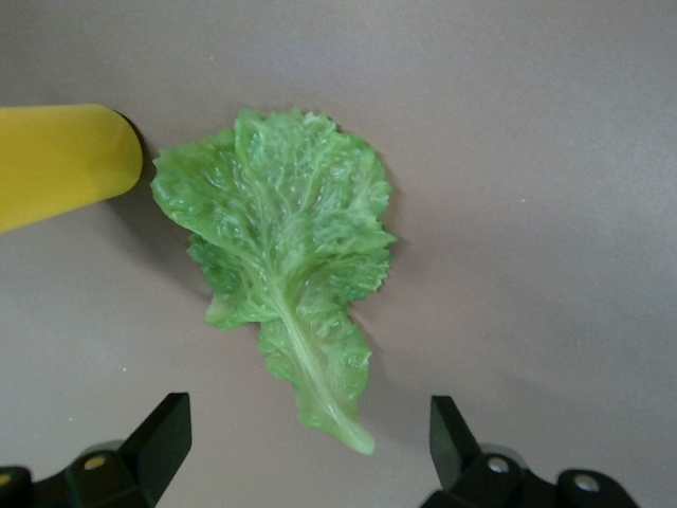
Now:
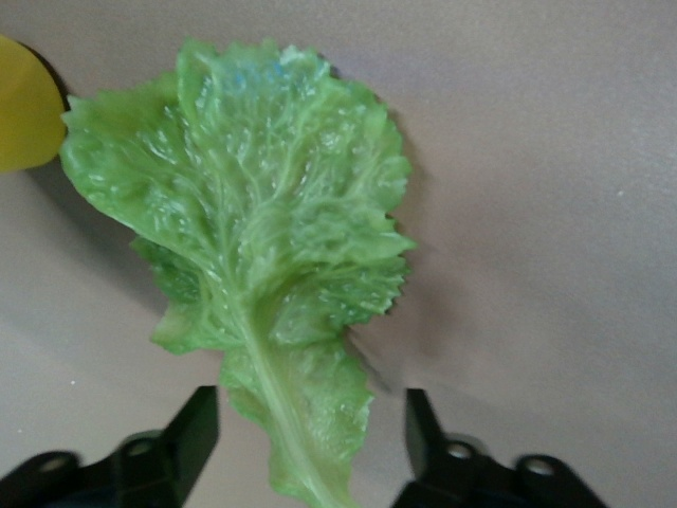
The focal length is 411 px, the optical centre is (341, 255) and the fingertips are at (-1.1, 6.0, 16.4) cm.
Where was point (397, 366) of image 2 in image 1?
[387, 330]
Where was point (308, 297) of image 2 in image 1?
[322, 282]
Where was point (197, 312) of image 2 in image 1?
[238, 298]
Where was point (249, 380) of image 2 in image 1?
[281, 343]
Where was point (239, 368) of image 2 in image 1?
[273, 336]
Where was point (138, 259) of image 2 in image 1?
[190, 264]
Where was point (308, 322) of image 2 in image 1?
[323, 299]
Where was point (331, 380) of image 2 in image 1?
[341, 341]
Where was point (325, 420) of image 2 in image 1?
[338, 369]
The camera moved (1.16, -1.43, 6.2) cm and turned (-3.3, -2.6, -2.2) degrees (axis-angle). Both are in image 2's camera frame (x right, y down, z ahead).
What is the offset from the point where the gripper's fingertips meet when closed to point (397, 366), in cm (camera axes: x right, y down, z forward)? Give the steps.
In image 1: (387, 330)
Lens distortion: small
Without the rotation = (387, 330) rotated by (3.3, 2.6, 2.2) degrees = (403, 308)
Parallax in y = 308 - 366 = -58 px
Pixels from centre = 308 - 255 = 53 px
Depth = (focal length * move down - pixels from centre * move ahead) / parallax = (411 * (-1.43) - 53 * 6.2) / (-58) = (-587.73 - 328.6) / (-58) = -916.33 / (-58) = 15.8 cm
Right of the camera = (x - centre x) * depth / focal length = (397 - 341) * 15.8 / 411 = 2.2 cm
Down from the camera = (y - centre y) * depth / focal length = (366 - 255) * 15.8 / 411 = 4.3 cm
Offset = (right, down, depth) - fingertips = (2.2, 4.3, 15.8) - (-1.1, 6.0, 16.4) = (3.3, -1.7, -0.6) cm
Would closing now pinch that exact spot? maybe
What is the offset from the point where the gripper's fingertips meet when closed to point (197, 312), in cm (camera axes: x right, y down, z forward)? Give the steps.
In image 1: (238, 298)
Lens distortion: small
Without the rotation = (238, 298) rotated by (3.3, 2.6, 2.2) degrees = (257, 270)
Parallax in x = 257 - 197 = 60 px
Pixels from centre = 257 - 341 = -84 px
Depth = (focal length * move right - pixels from centre * move ahead) / parallax = (411 * 1.16 - (-84) * 6.2) / 60 = (476.76 - (-520.8)) / 60 = 997.56 / 60 = 16.6 cm
Right of the camera = (x - centre x) * depth / focal length = (197 - 341) * 16.6 / 411 = -5.8 cm
Down from the camera = (y - centre y) * depth / focal length = (312 - 255) * 16.6 / 411 = 2.3 cm
Offset = (right, down, depth) - fingertips = (-5.8, 2.3, 16.6) - (-1.1, 6.0, 16.4) = (-4.7, -3.7, 0.2) cm
Would closing now pinch that exact spot? no
